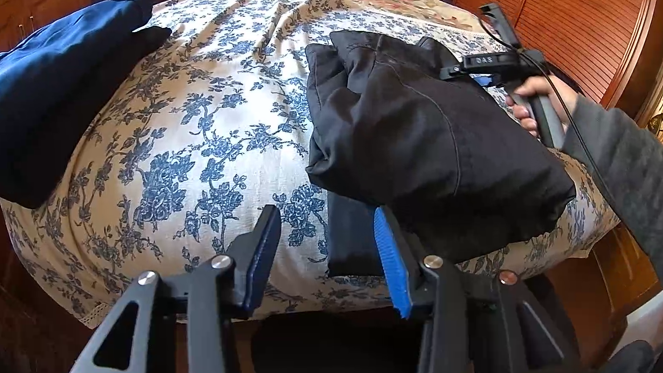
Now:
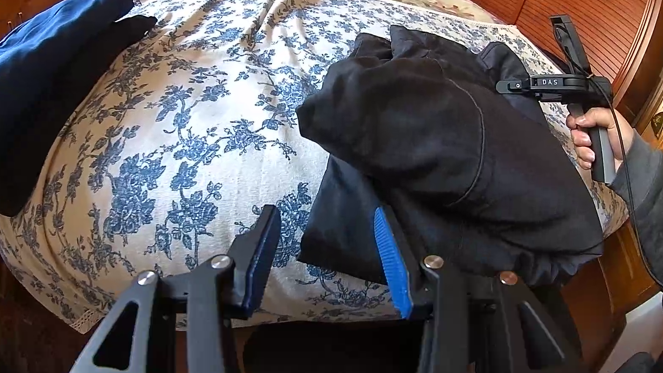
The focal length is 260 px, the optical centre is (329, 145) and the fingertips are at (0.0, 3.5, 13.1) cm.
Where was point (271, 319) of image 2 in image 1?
[279, 308]
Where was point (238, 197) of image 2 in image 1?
[261, 187]
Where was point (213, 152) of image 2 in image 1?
[237, 151]
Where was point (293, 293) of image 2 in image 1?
[306, 272]
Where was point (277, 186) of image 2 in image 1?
[293, 178]
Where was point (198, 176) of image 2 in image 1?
[225, 170]
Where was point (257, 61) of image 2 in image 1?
[269, 73]
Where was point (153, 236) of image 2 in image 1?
[183, 221]
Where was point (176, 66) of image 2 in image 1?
[195, 76]
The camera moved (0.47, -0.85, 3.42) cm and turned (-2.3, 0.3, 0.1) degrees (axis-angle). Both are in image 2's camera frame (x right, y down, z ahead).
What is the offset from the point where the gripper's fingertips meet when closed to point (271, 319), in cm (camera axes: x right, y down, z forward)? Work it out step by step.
Match in image 1: (279, 308)
Lens distortion: too large to triangulate
Depth ≈ 17.2 cm
Right of the camera ≈ -4.7 cm
Down from the camera ≈ 14.0 cm
Offset = (right, down, depth) − fingertips = (-4.7, 14.0, 17.2) − (0.0, 3.5, 13.1) = (-4.7, 10.5, 4.1) cm
Is that point where the fingertips would close? no
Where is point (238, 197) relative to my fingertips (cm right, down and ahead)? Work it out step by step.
Match in image 1: (261, 187)
Lens distortion: too large to triangulate
Depth ≈ 15.1 cm
Right of the camera ≈ -5.6 cm
Down from the camera ≈ 3.2 cm
Offset = (right, down, depth) − fingertips = (-5.6, 3.2, 15.1) − (0.0, 3.5, 13.1) = (-5.6, -0.3, 2.0) cm
Is that point where the fingertips would close? no
